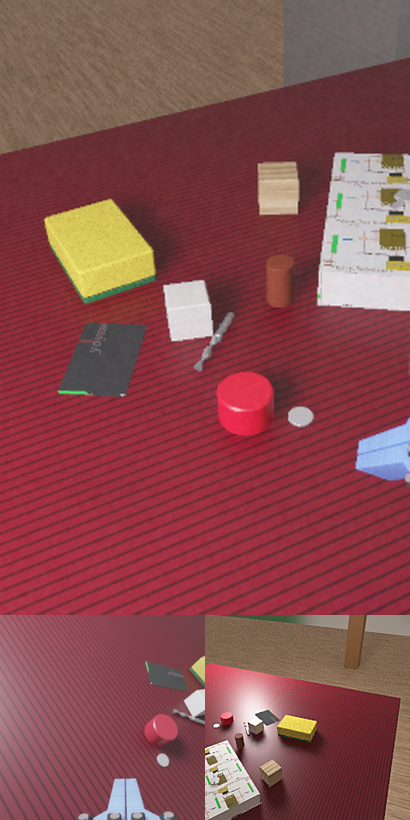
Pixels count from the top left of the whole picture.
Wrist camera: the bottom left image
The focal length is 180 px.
<question>Which side of the fingers is the cylinder seen at (x=161, y=730) on, and how far over? A rough figure will do.</question>
<answer>5 cm right</answer>
<question>Determine the displacement, expressed in the gripper frame, that brings the fingertips to the cube seen at (x=201, y=702). A rough figure will do.</question>
<answer>13 cm right, 7 cm up and 17 cm forward</answer>
<question>From where this photo was taken, how far away is the drill bit? A rough figure will do.</question>
<answer>approx. 31 cm</answer>
<question>How far would my fingertips travel in a straight line to get to the card? A rough figure will do.</question>
<answer>approx. 26 cm</answer>
<question>Which way must you shift to be aligned with the coin: left or right?</question>
<answer>right</answer>
